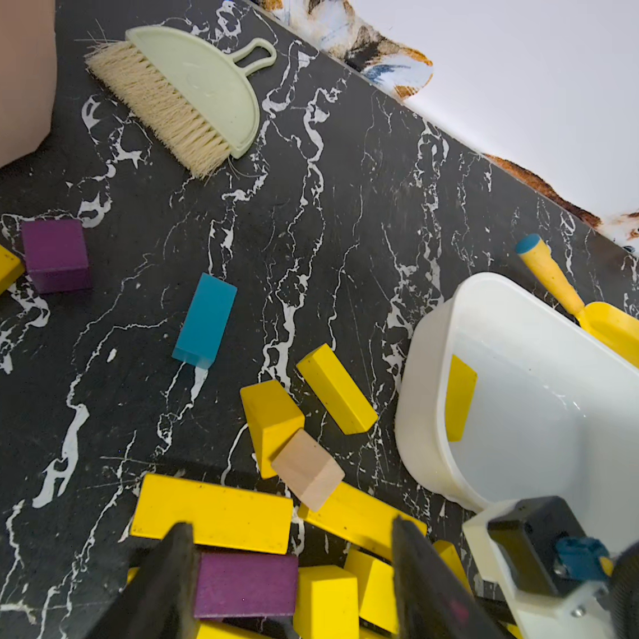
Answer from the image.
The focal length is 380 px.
Prompt: Does a band rising from the image's bottom edge touch the purple block at pixel [55, 248] before it touches the yellow cube at pixel [327, 610]?
Response: No.

Prompt: Sweeping the purple block at pixel [55, 248] away from the yellow cube at pixel [327, 610] means moving it which way in the image, left or right?
Response: Left.

Prompt: If the gripper and the purple block at pixel [55, 248] were listed in the camera's left-to-right order, would the purple block at pixel [55, 248] come first?
Response: Yes.

